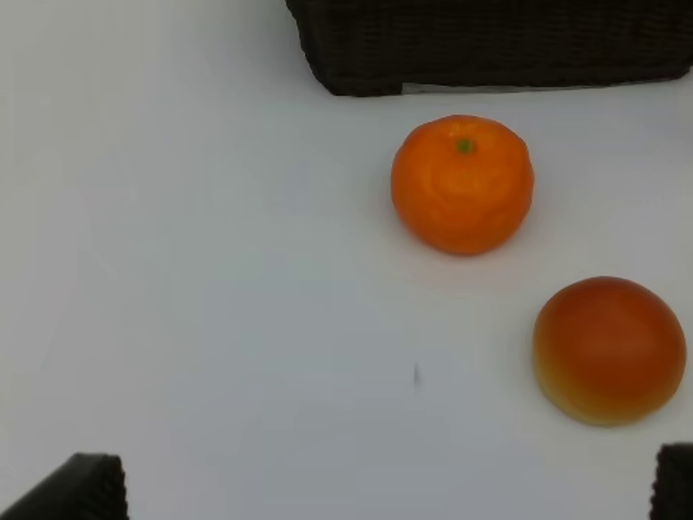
Say the depth of point [51, 153]. Reply in plain English.
=> Roughly 475 mm.
For this image, determine the depth of point [626, 35]. Reply in plain English.
=> Point [626, 35] sits about 469 mm away.
What's the range from the camera to point [685, 112]? Reply in plain English.
=> Somewhere near 497 mm.
Checking: how far is point [215, 189] from my camera right now? Reply in plain English.
=> 460 mm.
Please tell me the depth of point [32, 28] as seen from the camera. Reply in plain English.
=> Depth: 536 mm.
If I'm looking through this camera, how far away is point [683, 58]? Reply in plain English.
=> Point [683, 58] sits about 488 mm away.
